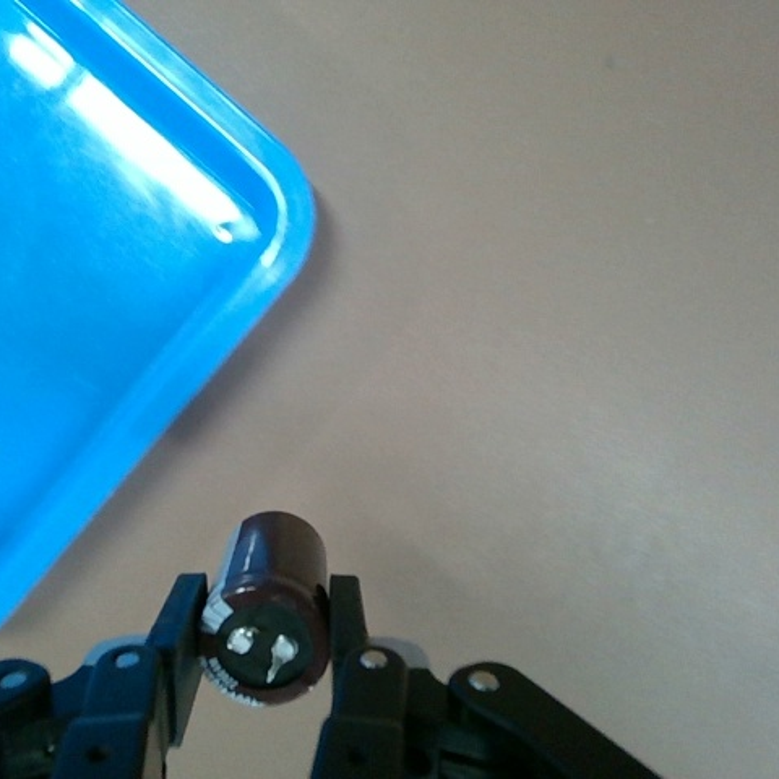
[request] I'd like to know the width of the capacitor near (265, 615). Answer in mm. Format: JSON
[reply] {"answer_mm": 27}
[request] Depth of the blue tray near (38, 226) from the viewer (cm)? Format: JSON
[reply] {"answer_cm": 27.5}
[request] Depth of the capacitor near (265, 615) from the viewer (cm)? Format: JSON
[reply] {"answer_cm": 13.6}
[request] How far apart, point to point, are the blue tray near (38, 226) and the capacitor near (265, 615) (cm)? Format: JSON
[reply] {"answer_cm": 21.5}
